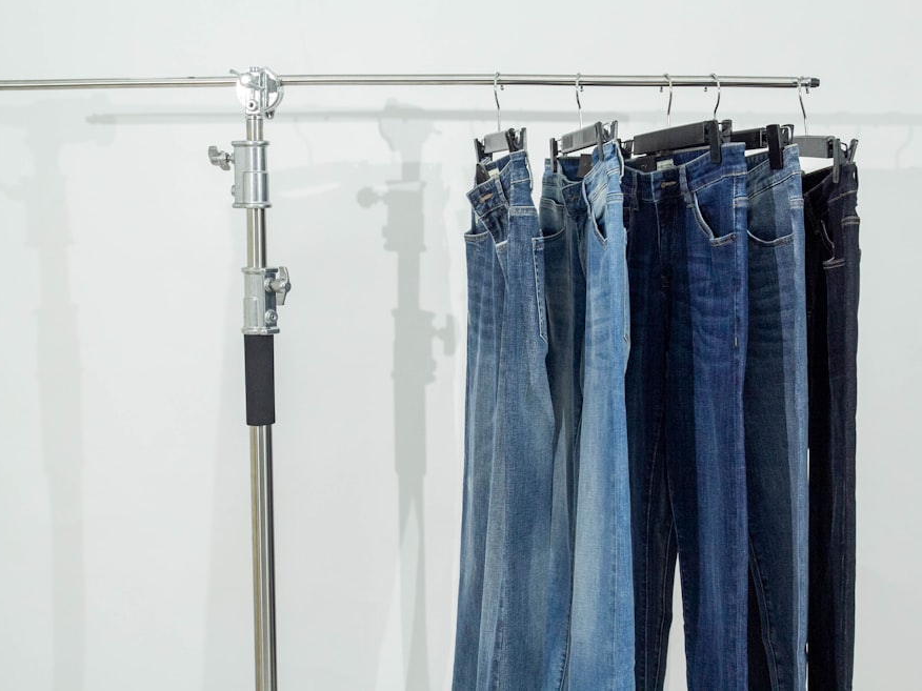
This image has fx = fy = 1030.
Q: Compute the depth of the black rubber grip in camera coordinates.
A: 3.01m
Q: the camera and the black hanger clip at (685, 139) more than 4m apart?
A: nope
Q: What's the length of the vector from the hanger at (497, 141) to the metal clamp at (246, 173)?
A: 0.73m
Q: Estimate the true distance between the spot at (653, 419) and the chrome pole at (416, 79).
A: 1.23m
